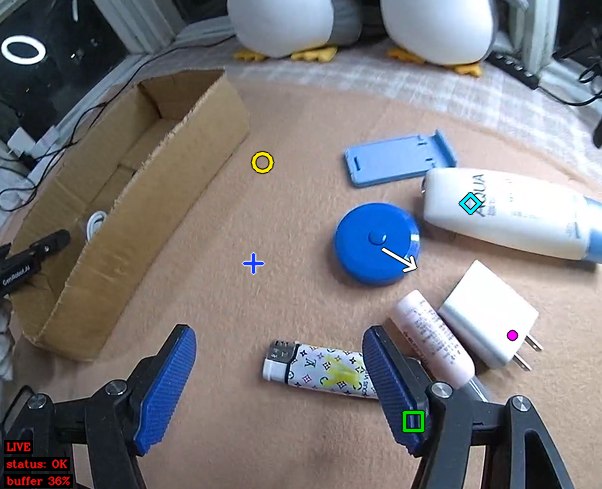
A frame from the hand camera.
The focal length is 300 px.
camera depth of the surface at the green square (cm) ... 6
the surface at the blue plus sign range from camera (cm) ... 19
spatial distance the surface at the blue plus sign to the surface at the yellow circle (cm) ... 9
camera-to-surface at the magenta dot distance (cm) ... 11
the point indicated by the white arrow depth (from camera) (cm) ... 16
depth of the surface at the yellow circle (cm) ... 23
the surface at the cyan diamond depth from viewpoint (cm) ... 15
